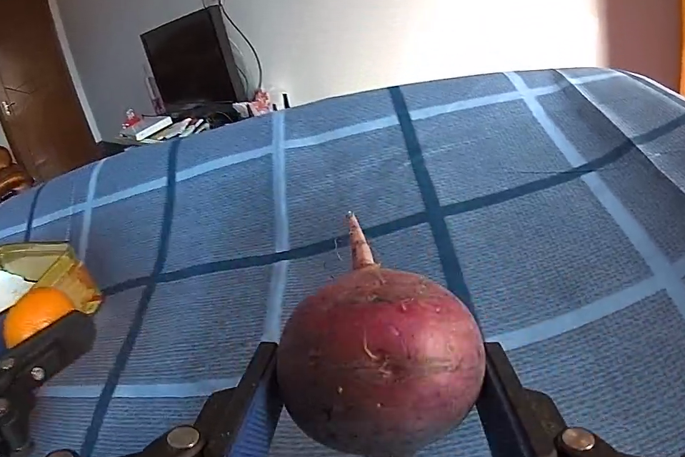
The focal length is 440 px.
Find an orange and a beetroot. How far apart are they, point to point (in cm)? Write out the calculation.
Orange: pixel (40, 306), depth ≈ 14.3 cm
Beetroot: pixel (381, 360), depth ≈ 9.1 cm
Difference in the image plane ≈ 14.2 cm
Depth difference = 14.3 - 9.1 = 5.2 cm
Distance = √(difference in the image plane² + depth difference²) = √(14.2² + 5.2²) = 15.1 cm
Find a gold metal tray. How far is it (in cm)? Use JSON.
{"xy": [83, 293], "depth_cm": 27.5}
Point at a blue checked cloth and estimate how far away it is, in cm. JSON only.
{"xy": [655, 274], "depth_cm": 18.7}
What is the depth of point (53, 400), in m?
0.21
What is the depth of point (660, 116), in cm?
25.4
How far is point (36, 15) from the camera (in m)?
2.86
